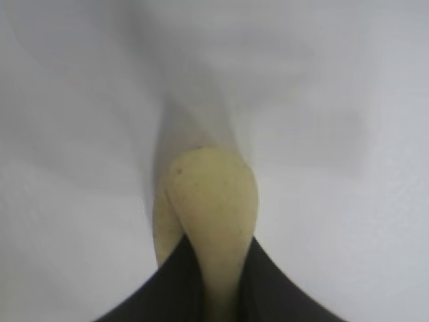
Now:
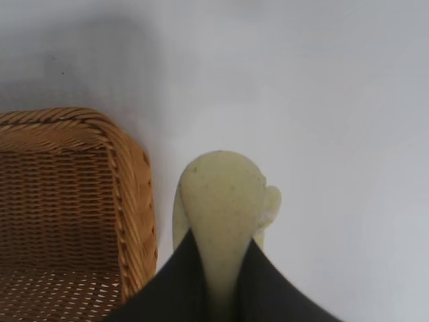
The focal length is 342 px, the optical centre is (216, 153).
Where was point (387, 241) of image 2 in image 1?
[404, 234]
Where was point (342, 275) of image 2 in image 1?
[320, 294]
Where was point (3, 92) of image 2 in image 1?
out of view
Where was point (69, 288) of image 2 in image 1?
out of view
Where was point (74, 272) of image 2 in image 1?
out of view
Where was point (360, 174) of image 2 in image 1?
[352, 114]
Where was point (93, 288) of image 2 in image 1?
out of view
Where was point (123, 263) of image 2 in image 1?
out of view
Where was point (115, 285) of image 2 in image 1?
out of view
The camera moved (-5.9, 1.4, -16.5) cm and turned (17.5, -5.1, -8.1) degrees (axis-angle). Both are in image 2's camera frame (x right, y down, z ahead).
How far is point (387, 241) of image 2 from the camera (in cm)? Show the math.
Match in image 1: (404, 234)
Lens distortion: small
Without the rotation = (404, 234) rotated by (-17.5, 5.1, 8.1) degrees = (454, 402)
Parallax in y = 402 - 241 = 161 px
Pixels from centre = 402 - 153 = 249 px
Depth = (focal length * move down - pixels from centre * move ahead) / parallax = (342 * 1.4 - 249 * (-16.5)) / 161 = (478.8 - (-4108.5)) / 161 = 4587.3 / 161 = 28.5 cm
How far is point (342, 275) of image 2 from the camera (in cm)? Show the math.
Match in image 1: (320, 294)
Lens distortion: small
Without the rotation = (320, 294) rotated by (-17.5, 5.1, 8.1) degrees = (346, 468)
Parallax in y = 468 - 275 = 193 px
Pixels from centre = 468 - 153 = 315 px
Depth = (focal length * move down - pixels from centre * move ahead) / parallax = (342 * 1.4 - 315 * (-16.5)) / 193 = (478.8 - (-5197.5)) / 193 = 5676.3 / 193 = 29.4 cm
